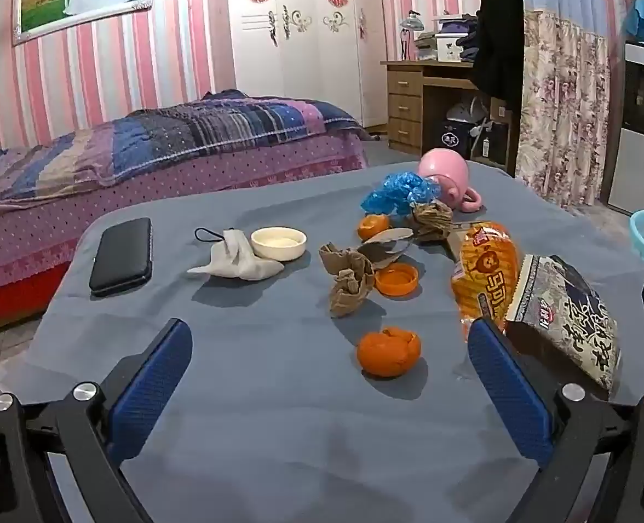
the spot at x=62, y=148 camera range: 140.3 centimeters
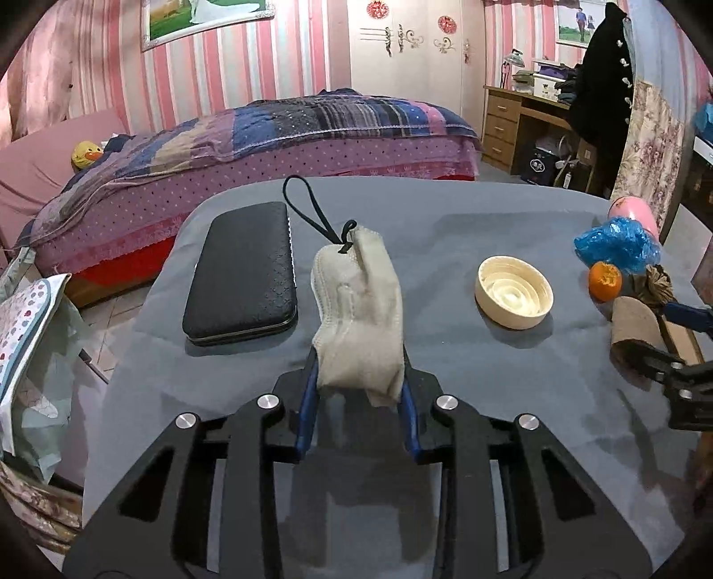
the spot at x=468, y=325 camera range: 16.7 centimeters
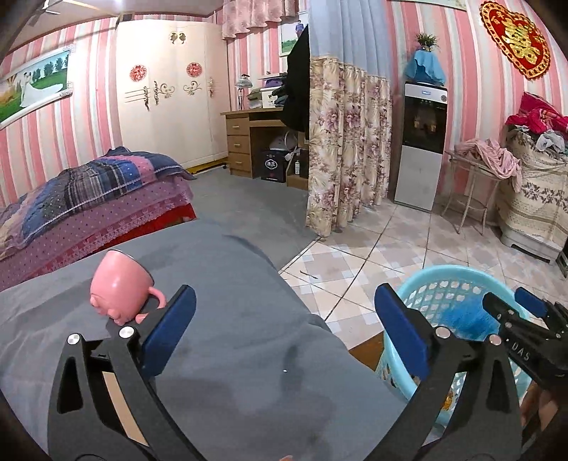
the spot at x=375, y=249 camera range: 114.4 centimeters
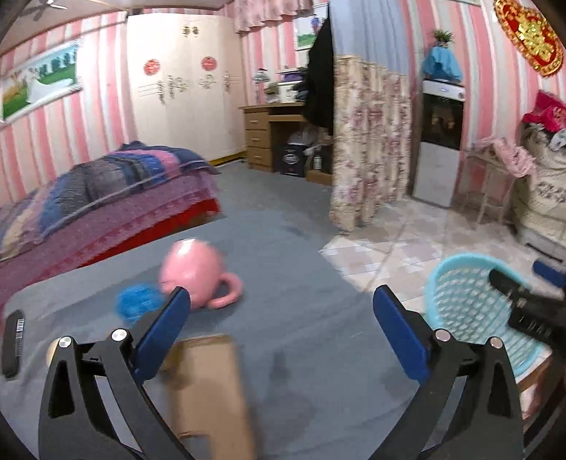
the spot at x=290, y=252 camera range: 35.7 centimeters
